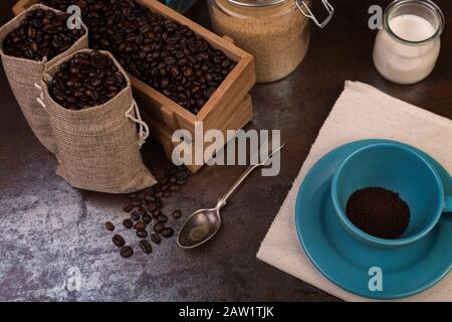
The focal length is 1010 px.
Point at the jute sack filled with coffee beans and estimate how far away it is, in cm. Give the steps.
Location: (95, 124)
Edge pixels: (72, 53), (119, 192)
Span in the image = √((119 - 72)² + (192 - 53)²) = 147 px
Physical span ≈ 13.0 cm
Distance = focal length · physical span / span in the image = 1010 · 13.0 / 147 = 89.3 cm
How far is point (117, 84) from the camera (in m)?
0.89
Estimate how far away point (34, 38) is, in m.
0.92
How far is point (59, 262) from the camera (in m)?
0.95
